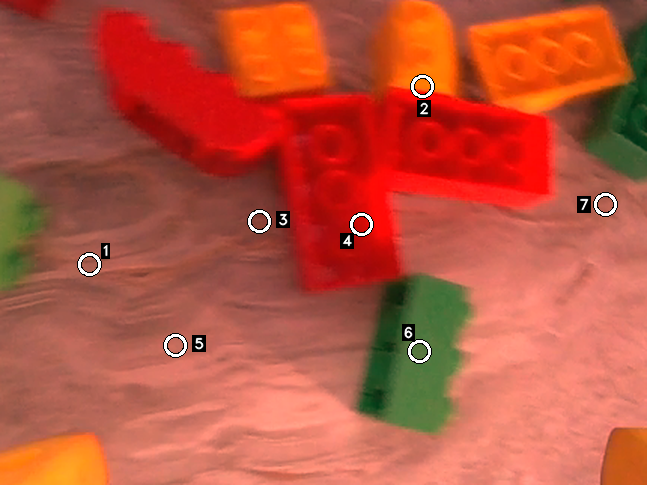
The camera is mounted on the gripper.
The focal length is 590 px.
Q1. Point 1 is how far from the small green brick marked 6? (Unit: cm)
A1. My estimate is 11.0 centimetres.

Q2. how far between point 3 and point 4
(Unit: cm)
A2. The distance is about 3.8 centimetres.

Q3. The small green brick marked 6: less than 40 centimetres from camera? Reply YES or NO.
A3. YES.

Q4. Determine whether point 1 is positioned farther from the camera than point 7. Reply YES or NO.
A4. NO.

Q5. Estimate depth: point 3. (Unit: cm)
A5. Approximately 21.0 centimetres.

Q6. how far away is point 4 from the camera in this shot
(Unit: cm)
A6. Its depth is about 19.5 centimetres.

